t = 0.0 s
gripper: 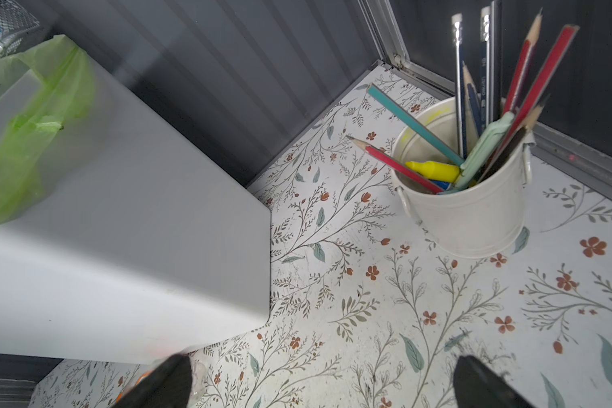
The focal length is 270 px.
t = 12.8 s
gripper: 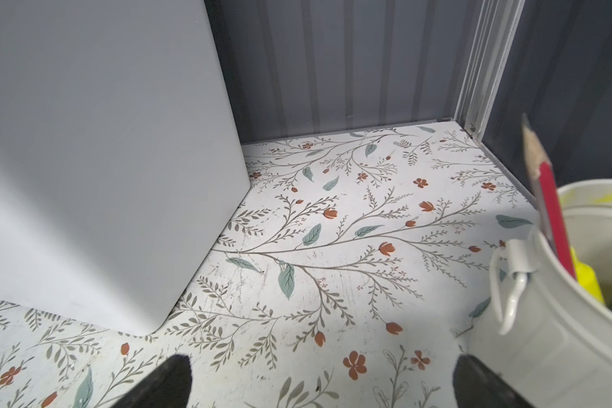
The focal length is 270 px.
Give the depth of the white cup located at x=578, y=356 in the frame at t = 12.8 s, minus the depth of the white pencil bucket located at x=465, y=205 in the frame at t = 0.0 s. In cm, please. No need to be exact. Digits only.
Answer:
-10
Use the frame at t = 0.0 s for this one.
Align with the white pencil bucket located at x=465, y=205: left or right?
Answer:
right
